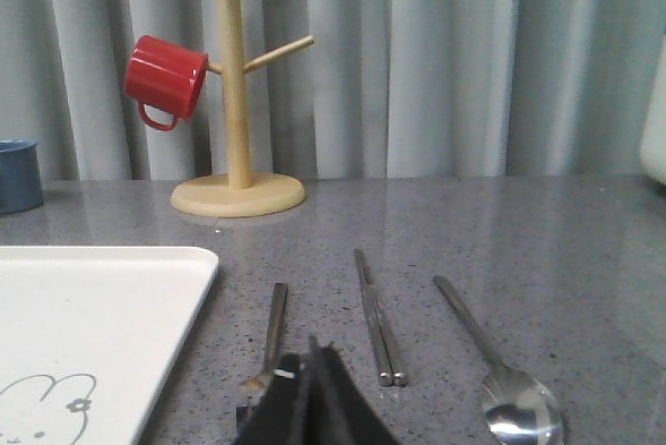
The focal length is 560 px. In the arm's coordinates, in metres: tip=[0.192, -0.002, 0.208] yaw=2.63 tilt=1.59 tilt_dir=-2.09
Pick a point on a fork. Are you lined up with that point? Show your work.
Fork: pixel (273, 335)
Going straight down, the gripper lands: below the image
Offset right in the image ≈ -0.028 m
Offset up in the image ≈ 0.197 m
Image right, in the arm's axes = (cos(yaw), sin(yaw)) = (cos(2.63), sin(2.63)) = (-0.872, 0.490)
Image up, in the arm's axes = (-sin(yaw), cos(yaw)) = (-0.490, -0.872)
Move = offset right × image right + offset up × image up = -0.028 × (-0.872, 0.490) + 0.197 × (-0.490, -0.872) = (-0.072, -0.186) m
Target = tip + move = (0.192, -0.002) + (-0.072, -0.186) = (0.120, -0.188) m
Distance to move = √((-0.072)² + (-0.186)²) = 0.199 m
Lined up (within 0.02 m)? 0.199 ≥ 0.02, so no
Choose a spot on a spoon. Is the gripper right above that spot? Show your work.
Spoon: pixel (502, 374)
Going straight down, the gripper lands: below the image
Offset right in the image ≈ 0.094 m
Offset up in the image ≈ 0.151 m
Image right, in the arm's axes = (cos(yaw), sin(yaw)) = (cos(2.63), sin(2.63)) = (-0.872, 0.490)
Image up, in the arm's axes = (-sin(yaw), cos(yaw)) = (-0.490, -0.872)
Move = offset right × image right + offset up × image up = 0.094 × (-0.872, 0.490) + 0.151 × (-0.490, -0.872) = (-0.156, -0.086) m
Target = tip + move = (0.192, -0.002) + (-0.156, -0.086) = (0.036, -0.088) m
Distance to move = √((-0.156)² + (-0.086)²) = 0.178 m
Lined up (within 0.02 m)? 0.178 ≥ 0.02, so no
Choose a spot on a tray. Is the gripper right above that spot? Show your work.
Tray: pixel (57, 324)
Going straight down, the gripper lands: below the image
Offset right in the image ≈ -0.166 m
Offset up in the image ≈ 0.220 m
Image right, in the arm's axes = (cos(yaw), sin(yaw)) = (cos(2.63), sin(2.63)) = (-0.872, 0.490)
Image up, in the arm's axes = (-sin(yaw), cos(yaw)) = (-0.490, -0.872)
Move = offset right × image right + offset up × image up = -0.166 × (-0.872, 0.490) + 0.220 × (-0.490, -0.872) = (0.037, -0.273) m
Target = tip + move = (0.192, -0.002) + (0.037, -0.273) = (0.229, -0.275) m
Distance to move = √(0.037² + (-0.273)²) = 0.275 m
Lined up (within 0.02 m)? 0.275 ≥ 0.02, so no
